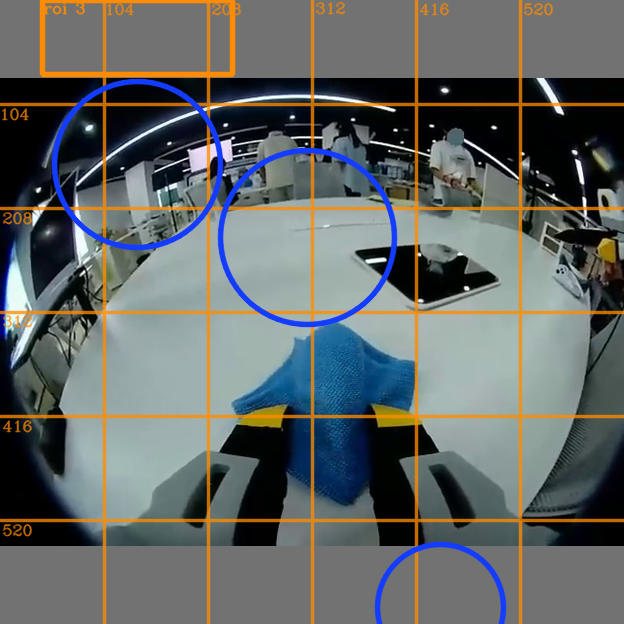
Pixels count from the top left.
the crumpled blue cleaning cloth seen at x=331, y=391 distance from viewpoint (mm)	107
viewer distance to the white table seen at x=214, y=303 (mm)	238
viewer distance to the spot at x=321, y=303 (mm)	228
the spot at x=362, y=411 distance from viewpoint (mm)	103
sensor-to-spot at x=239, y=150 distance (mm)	4391
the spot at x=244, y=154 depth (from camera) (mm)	4506
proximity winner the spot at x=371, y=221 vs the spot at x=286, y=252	spot at x=286, y=252
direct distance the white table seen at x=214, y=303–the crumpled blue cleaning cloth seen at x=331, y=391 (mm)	202
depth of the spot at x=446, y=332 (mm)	185
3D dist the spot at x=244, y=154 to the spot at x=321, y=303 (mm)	6950
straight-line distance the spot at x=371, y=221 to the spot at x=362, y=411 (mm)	536
